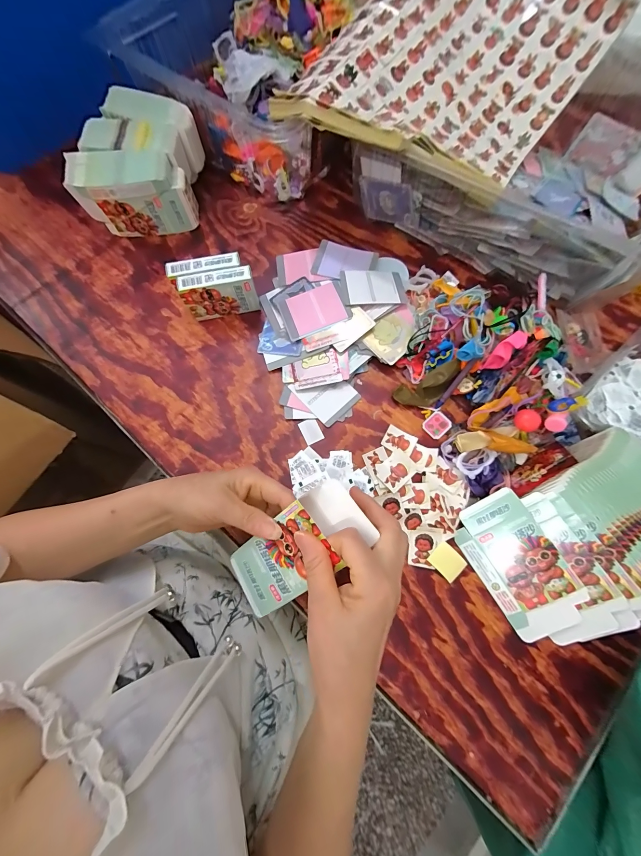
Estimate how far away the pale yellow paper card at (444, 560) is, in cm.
36.5
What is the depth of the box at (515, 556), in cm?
34.7
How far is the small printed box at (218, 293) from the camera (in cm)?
42.6
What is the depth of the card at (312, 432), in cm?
41.1
